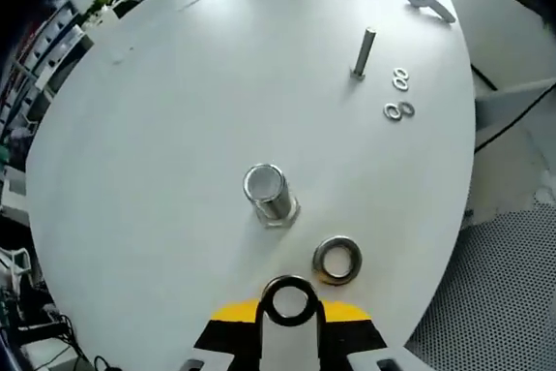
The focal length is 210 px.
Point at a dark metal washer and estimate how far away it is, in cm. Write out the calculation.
Position in the image: (337, 241)
Edges: (336, 236), (336, 285)
Apparent span = 285 - 236 = 49 px
Actual span ≈ 3.5 cm
Depth = focal length · actual span / apparent span = 210 · 3.5 / 49 = 15.0 cm
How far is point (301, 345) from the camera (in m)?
0.134
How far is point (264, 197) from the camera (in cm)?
8.5
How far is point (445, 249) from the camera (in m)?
0.138
